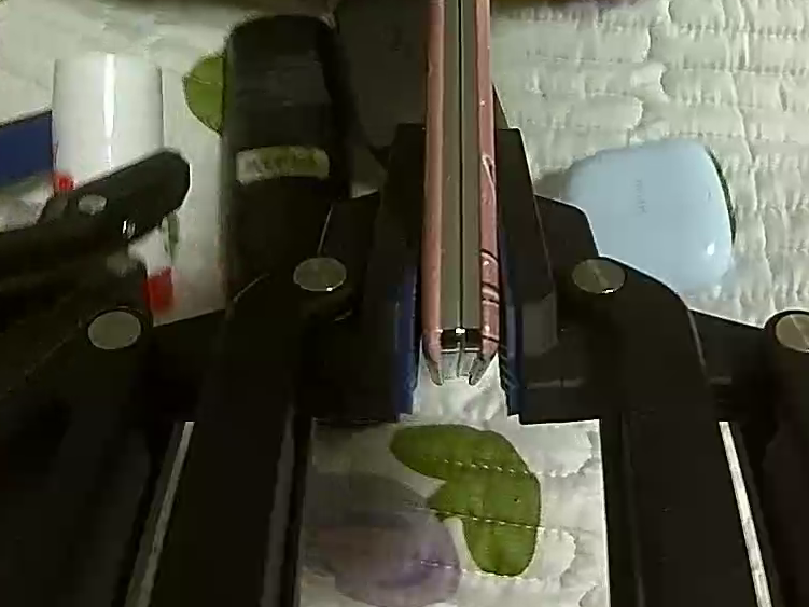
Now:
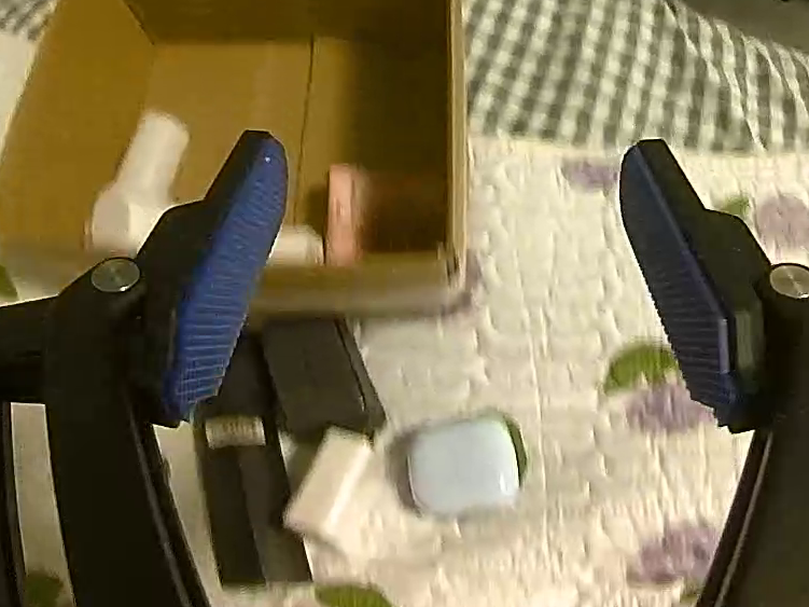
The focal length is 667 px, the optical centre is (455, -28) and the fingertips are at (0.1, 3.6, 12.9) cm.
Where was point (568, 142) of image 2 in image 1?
out of view
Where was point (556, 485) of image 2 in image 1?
[784, 252]
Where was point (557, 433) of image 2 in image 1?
[777, 173]
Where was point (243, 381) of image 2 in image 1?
[306, 88]
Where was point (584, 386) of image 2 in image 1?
[802, 111]
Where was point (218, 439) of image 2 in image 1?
[256, 177]
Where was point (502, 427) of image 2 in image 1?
[705, 154]
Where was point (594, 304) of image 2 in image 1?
out of view
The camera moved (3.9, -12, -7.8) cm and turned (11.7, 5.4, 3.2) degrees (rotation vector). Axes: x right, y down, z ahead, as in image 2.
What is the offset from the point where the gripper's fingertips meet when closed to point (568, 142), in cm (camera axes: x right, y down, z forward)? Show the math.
Same point in image 1: out of view, so can't triangulate
Depth ≈ 38.1 cm
Right of the camera ≈ 6.7 cm
Down from the camera ≈ 10.1 cm
Offset = (right, down, depth) - fingertips = (6.7, 10.1, 38.1) - (0.1, 3.6, 12.9) = (6.6, 6.5, 25.2) cm
Between the fingers? no
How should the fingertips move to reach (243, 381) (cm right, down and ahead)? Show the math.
Same point in image 1: (306, 88)
Lens distortion: too large to triangulate
Depth ≈ 27.6 cm
Right of the camera ≈ -10.6 cm
Down from the camera ≈ 20.5 cm
Offset = (right, down, depth) - fingertips = (-10.6, 20.5, 27.6) - (0.1, 3.6, 12.9) = (-10.7, 16.9, 14.7) cm
Between the fingers? no
